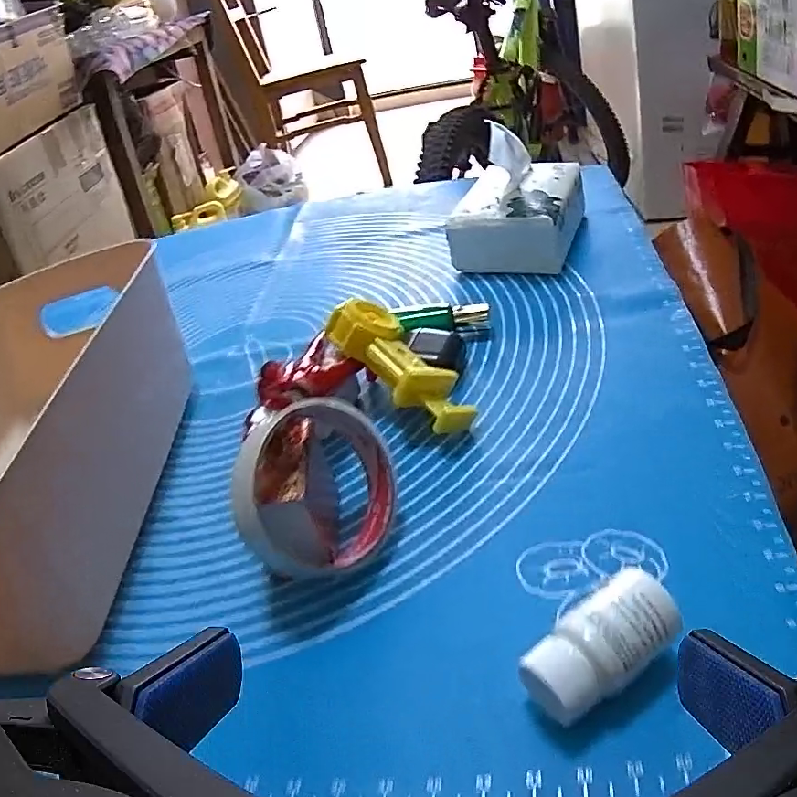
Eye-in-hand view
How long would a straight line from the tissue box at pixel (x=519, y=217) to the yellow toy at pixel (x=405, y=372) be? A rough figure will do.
Approximately 19 cm.
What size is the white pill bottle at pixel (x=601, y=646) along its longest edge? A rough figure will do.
It measures roughly 7 cm.
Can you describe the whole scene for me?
A gripper with two dark blue pads reaches over a table covered by a blue mat with white printed circles. On the mat are a white bottle, a roll of tape, a yellow plastic object, a few other small items and a tissue box, with a large open bin at the left. Behind the table are a wooden chair, a bicycle and some cardboard boxes in a cluttered room.
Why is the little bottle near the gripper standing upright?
It isn't; it's lying on its side.
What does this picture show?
It shows a gripper over a blue-covered table with a white bottle, a tape roll, a tissue box and other small items, in a cluttered room.
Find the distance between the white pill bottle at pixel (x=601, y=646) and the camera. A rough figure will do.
25 cm, roughly.
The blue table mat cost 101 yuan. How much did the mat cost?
101 yuan
